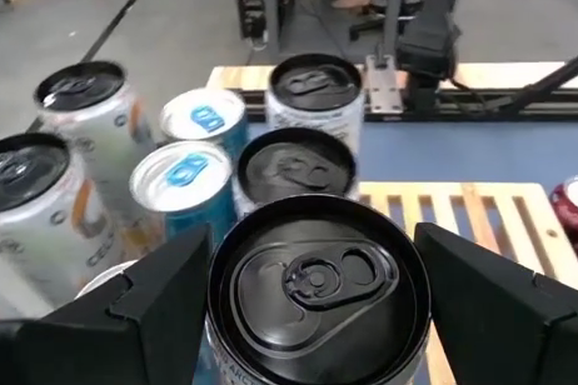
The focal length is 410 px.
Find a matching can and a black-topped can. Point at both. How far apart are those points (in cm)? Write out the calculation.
Matching can: pixel (86, 96), depth ≈ 23.5 cm
Black-topped can: pixel (294, 161), depth ≈ 18.8 cm
Offset across the image ≈ 12.5 cm
Depth offset = 23.5 − 18.8 = 4.7 cm
Total distance = √(offset across the image² + depth offset²) = √(12.5² + 4.7²) = 13.4 cm
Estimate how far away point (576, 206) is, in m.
0.408
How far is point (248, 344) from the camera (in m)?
0.089
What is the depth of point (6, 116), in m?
2.152
